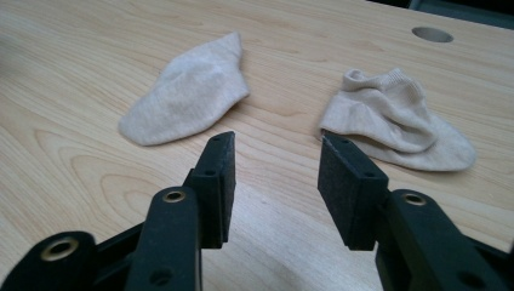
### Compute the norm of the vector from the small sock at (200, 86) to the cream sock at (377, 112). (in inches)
5.2 inches

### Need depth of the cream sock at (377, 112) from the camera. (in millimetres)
Somewhere near 191 millimetres.

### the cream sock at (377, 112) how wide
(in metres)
roughly 0.057 metres

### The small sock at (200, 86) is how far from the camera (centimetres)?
About 19.7 centimetres from the camera.

